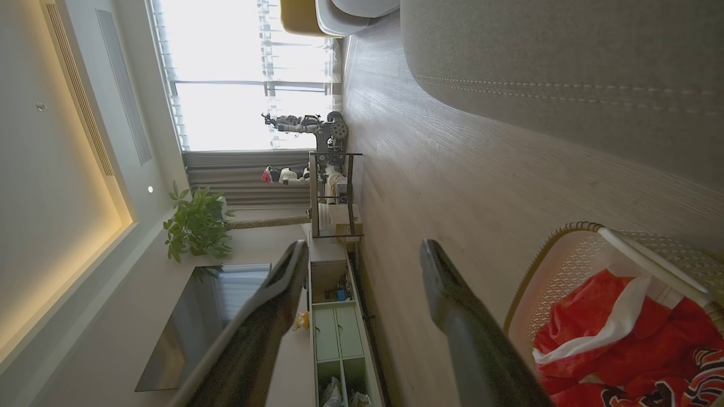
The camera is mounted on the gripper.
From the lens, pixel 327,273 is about 2.55 m away.
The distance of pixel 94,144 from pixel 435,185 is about 3.61 m.
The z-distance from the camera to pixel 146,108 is 3.61 m.
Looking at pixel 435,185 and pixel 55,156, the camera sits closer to pixel 435,185.
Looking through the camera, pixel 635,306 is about 0.34 m away.
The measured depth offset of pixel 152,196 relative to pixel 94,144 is 0.88 m.
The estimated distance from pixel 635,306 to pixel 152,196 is 4.65 m.
